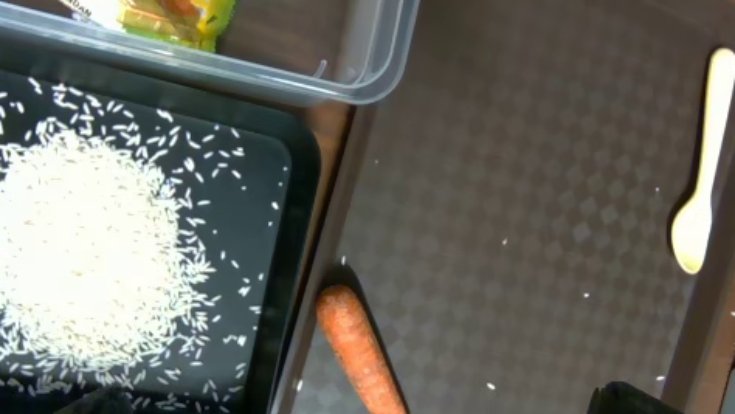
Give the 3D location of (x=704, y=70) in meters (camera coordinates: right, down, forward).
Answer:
(0.241, -0.097, 0.368)

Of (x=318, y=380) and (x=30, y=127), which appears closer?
(x=30, y=127)

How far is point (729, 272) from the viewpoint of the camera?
1.233ft

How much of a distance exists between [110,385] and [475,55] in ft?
0.95

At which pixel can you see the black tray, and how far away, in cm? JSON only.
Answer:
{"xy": [278, 171], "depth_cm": 29.2}

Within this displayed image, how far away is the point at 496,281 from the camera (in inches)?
13.08

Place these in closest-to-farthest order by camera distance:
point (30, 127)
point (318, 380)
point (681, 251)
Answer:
point (30, 127), point (318, 380), point (681, 251)

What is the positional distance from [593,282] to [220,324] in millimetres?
252

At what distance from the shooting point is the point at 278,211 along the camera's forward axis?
0.960 feet

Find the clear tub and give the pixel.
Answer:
(371,47)

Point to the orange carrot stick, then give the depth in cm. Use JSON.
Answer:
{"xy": [363, 371], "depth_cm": 29.6}

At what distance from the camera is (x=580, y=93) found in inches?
13.45

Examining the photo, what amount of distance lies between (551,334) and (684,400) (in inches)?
5.14

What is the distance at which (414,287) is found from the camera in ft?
1.04

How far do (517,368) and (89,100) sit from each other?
30.9 centimetres

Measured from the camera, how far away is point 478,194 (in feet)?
1.07

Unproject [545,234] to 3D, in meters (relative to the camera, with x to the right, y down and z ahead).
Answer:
(0.119, 0.019, 0.340)

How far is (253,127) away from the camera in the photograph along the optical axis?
286mm

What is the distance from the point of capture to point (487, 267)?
0.33 meters
